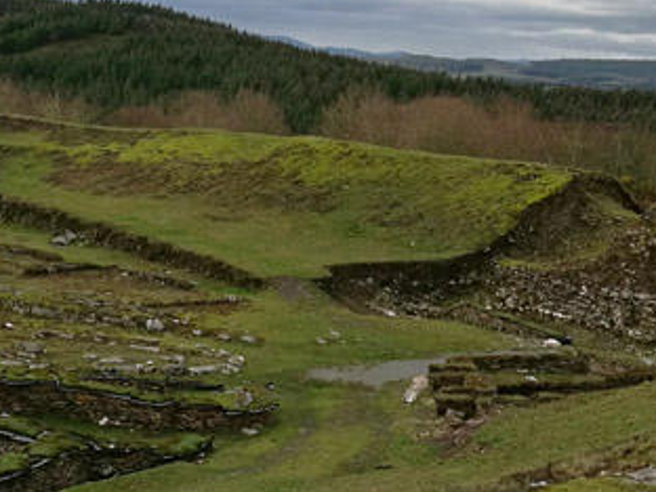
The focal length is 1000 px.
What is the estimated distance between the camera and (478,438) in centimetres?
2060

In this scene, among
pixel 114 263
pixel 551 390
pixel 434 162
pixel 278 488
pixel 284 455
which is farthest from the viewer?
pixel 434 162

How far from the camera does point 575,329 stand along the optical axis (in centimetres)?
3689

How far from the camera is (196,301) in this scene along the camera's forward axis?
3468 centimetres

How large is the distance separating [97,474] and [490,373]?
36.1ft

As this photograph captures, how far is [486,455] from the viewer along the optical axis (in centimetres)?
1909

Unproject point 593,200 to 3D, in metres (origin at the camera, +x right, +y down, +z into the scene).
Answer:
(13.00, -2.17, 47.92)

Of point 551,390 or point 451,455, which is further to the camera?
point 551,390

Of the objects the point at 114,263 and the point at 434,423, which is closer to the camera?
the point at 434,423

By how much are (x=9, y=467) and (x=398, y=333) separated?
57.6 feet

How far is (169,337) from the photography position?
29387mm

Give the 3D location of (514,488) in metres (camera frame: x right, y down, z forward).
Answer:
(1.98, 2.58, 10.36)

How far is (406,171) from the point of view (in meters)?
51.3

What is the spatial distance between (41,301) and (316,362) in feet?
31.2

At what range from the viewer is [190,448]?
20478 mm

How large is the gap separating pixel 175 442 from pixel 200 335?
9755mm

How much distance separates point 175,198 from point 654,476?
4437cm

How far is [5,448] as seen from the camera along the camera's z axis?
18.8 meters

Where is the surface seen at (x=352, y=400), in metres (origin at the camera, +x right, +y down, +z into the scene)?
(0.65, 3.97, 25.30)

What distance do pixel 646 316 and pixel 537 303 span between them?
4.46 metres

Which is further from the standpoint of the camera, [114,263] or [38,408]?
[114,263]

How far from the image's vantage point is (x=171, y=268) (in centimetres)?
4191

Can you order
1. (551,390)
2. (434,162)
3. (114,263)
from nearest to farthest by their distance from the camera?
(551,390), (114,263), (434,162)
